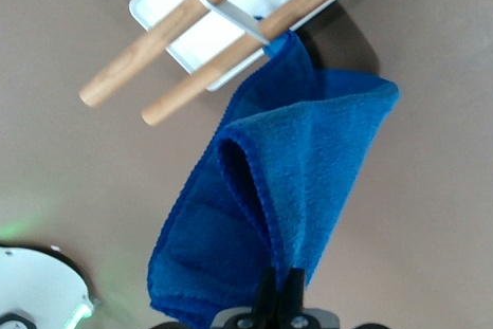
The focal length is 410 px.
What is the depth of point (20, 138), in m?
0.47
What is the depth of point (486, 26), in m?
0.36
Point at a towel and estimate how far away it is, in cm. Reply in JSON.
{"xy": [258, 205], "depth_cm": 16.3}
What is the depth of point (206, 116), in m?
0.43
